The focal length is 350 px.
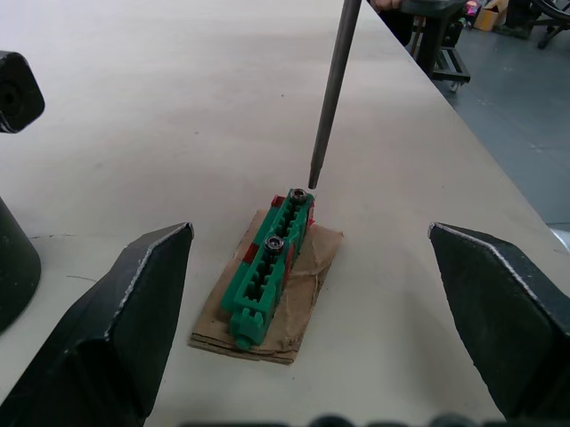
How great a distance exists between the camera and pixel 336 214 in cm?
13.4

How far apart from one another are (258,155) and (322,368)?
0.098 m

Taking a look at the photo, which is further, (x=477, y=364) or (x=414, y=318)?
(x=414, y=318)

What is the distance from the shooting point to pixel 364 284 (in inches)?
4.42

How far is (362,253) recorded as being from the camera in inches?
4.78

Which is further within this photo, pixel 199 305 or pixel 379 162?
pixel 379 162

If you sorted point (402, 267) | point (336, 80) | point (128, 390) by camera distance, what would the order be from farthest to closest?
point (402, 267) > point (336, 80) > point (128, 390)

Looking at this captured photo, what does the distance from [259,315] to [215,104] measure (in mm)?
141

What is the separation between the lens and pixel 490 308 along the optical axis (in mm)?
72

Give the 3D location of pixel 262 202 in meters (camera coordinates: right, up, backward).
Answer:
(-0.009, 0.003, -0.137)

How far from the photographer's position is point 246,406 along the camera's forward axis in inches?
3.30

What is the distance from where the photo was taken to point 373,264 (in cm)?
11.8

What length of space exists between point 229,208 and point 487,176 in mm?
117

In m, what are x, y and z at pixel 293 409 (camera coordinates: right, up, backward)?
(0.002, -0.048, -0.084)

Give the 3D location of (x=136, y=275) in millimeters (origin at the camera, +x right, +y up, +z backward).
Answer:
(-29, -12, -68)

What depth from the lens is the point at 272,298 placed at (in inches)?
3.49

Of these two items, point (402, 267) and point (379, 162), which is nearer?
point (402, 267)

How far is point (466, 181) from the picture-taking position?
15.5 cm

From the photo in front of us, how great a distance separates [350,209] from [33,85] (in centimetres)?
10.4

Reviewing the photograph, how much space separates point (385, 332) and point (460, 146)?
0.117 m

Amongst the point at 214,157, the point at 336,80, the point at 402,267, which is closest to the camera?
the point at 336,80

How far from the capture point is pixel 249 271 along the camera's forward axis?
0.301 feet

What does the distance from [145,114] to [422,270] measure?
0.153 metres
